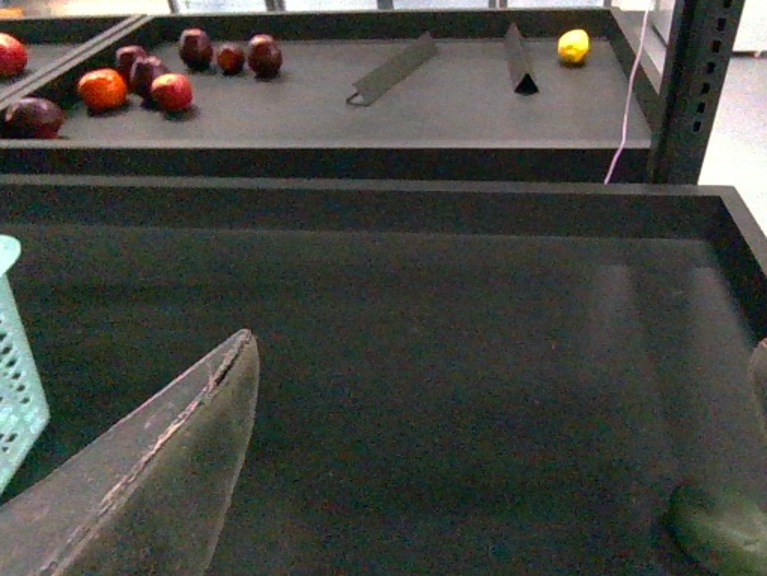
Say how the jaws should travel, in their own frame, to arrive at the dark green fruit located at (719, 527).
Right: 0.184 m / down: 0.338 m / forward: 0.187 m.

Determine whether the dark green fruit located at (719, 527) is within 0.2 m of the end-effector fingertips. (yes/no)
No.

